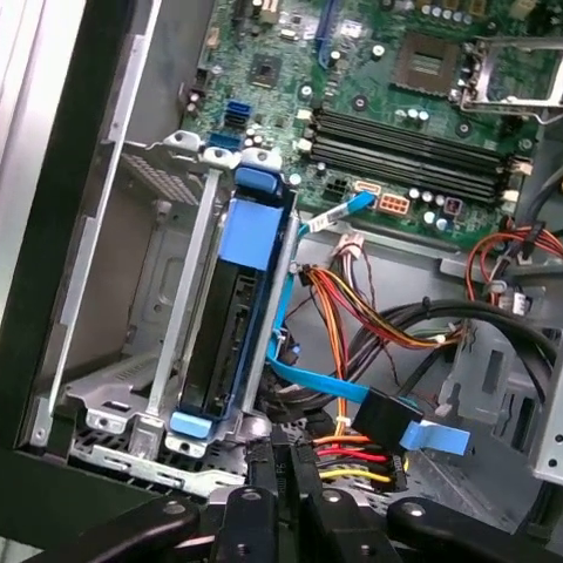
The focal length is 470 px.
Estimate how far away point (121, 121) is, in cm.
18.8
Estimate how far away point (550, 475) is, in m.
0.180
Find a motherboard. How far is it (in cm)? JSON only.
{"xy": [347, 87], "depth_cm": 33.2}
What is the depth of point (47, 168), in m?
0.183
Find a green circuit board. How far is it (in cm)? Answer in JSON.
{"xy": [259, 63], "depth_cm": 33.5}
